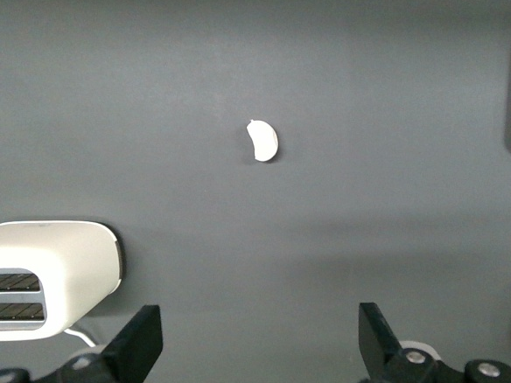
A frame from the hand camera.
Query: left or right of the gripper, the toaster at (52, 273)?
Result: Left.
Query: Distance from the jaw tips to the toaster at (52, 273) along the approach axis? In m, please.
Result: About 0.265 m.
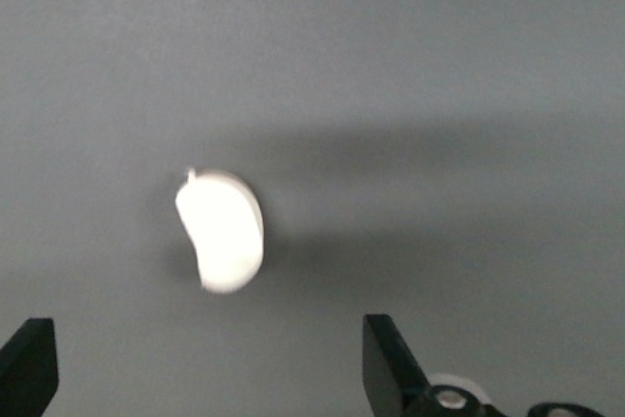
Query: Distance from the jaw tips to the bun along the approach axis? In m, please.
Result: About 0.131 m.
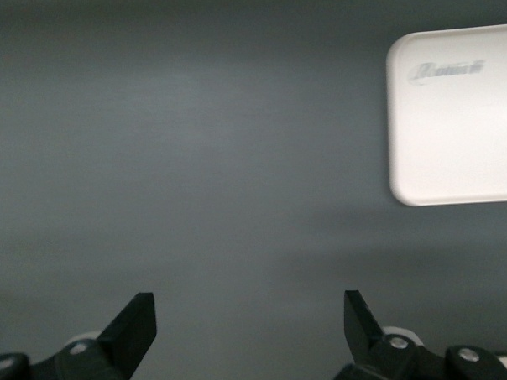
Query: Distance from the jaw tips to the tray at (466, 110) along the approach axis? In m, please.
Result: About 0.268 m.
